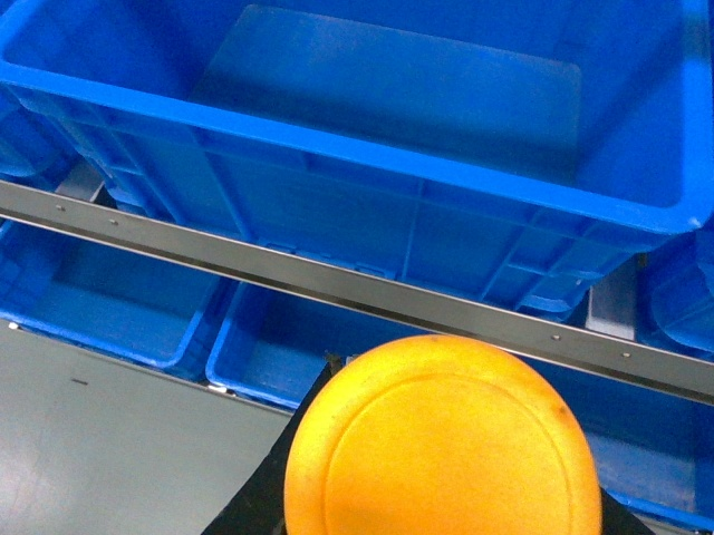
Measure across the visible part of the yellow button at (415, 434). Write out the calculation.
Actual size ≈ 4.2 cm
Opposite edges: (295, 434), (584, 434)
Apparent size = 584 - 295 = 289 px
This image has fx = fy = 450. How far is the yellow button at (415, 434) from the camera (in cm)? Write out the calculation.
Distance = focal length × actual size / apparent size = 450 × 4.2 / 289 = 6.5 cm
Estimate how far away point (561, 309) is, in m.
0.331
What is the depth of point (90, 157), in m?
0.336
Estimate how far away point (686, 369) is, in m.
0.339
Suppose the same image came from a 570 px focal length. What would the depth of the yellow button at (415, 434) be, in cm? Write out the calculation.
Distance = focal length × actual size / apparent size = 570 × 4.2 / 289 = 8.3 cm
